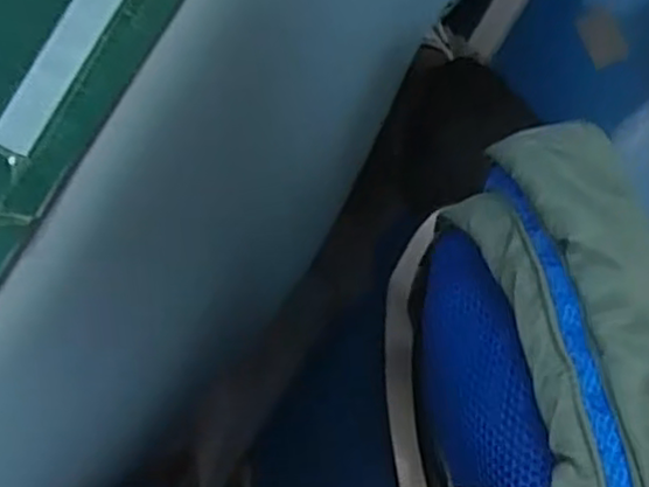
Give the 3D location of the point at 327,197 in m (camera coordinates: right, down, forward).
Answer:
(0.005, -0.028, 0.550)

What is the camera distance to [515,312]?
307 mm

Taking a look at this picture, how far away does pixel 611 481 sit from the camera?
0.793 ft

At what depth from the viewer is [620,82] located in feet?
3.475

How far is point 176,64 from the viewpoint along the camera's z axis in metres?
0.351

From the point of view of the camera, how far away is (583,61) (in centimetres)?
106.6

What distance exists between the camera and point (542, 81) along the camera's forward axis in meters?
1.050

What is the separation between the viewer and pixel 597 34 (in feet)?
3.547

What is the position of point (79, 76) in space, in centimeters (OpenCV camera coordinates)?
(-9.3, -6.3, 33.8)

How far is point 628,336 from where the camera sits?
262mm

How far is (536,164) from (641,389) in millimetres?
109

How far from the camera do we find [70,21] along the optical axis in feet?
1.130

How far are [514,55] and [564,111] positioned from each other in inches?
3.87

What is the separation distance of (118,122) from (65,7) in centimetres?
4.9

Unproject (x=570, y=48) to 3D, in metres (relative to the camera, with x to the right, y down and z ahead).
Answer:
(0.333, -0.255, 1.073)
